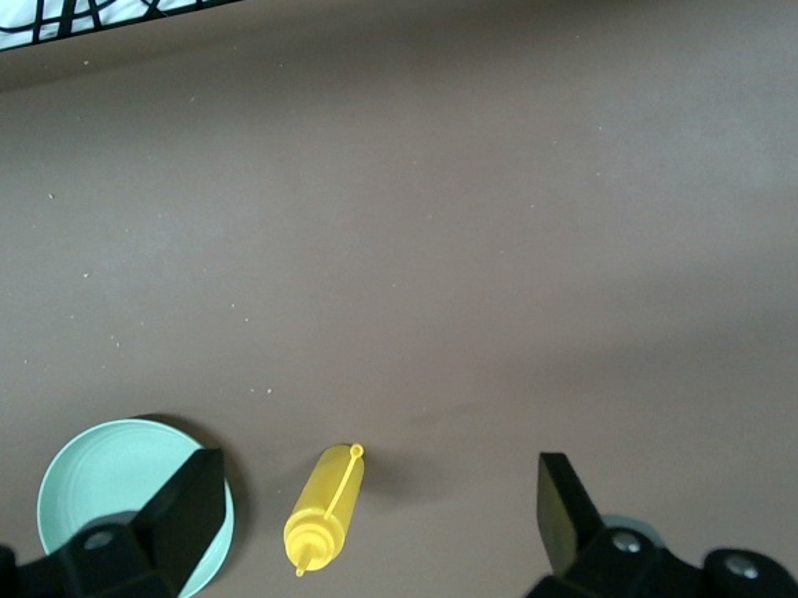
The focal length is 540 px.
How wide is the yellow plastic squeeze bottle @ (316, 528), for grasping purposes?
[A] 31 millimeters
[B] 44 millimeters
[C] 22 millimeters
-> B
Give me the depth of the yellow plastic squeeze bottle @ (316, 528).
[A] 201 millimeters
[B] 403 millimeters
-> B
